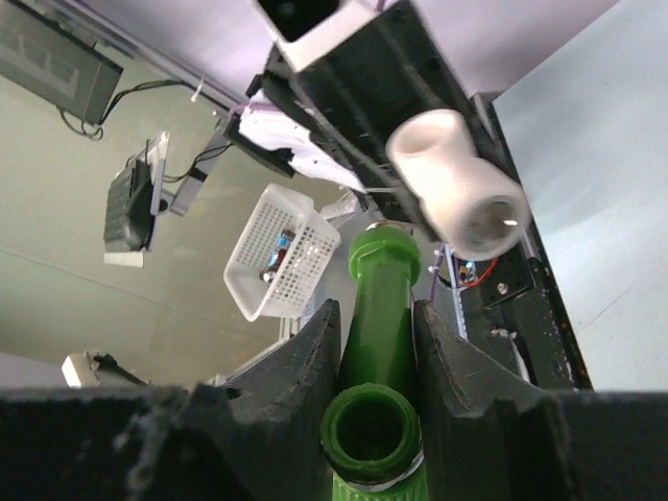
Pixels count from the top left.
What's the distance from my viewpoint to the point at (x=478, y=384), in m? 0.075 metres
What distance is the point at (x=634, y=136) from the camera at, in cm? 49.7 centimetres
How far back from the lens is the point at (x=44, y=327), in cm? 171.8 centimetres
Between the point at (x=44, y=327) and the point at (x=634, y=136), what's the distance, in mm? 1897 millimetres
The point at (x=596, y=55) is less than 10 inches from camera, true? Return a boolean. False
